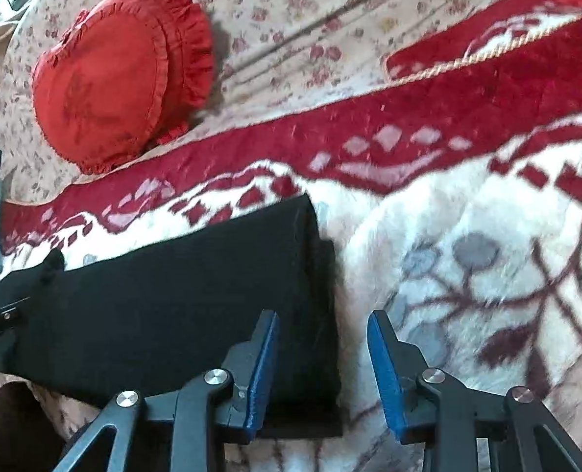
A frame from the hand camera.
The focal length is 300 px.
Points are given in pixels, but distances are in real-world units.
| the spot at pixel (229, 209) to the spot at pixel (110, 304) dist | 12.2 cm |
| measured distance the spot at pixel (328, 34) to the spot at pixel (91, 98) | 40.1 cm |
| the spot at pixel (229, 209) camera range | 23.9 cm |
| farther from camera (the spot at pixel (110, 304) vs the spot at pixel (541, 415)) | the spot at pixel (110, 304) |
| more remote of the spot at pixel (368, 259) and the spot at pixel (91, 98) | the spot at pixel (91, 98) |
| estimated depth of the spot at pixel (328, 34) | 38.9 cm |
